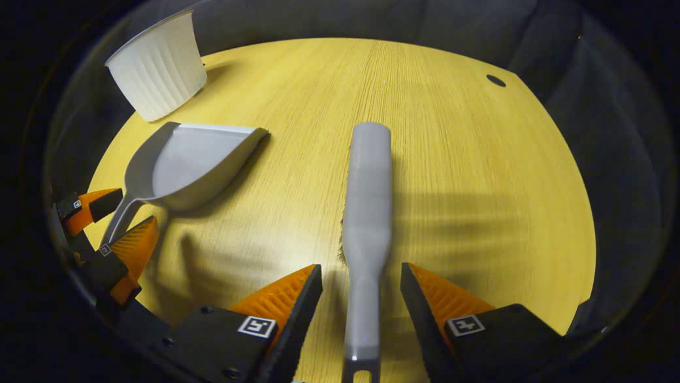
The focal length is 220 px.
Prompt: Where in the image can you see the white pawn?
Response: not in this picture

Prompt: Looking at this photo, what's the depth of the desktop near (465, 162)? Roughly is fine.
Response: 238 millimetres

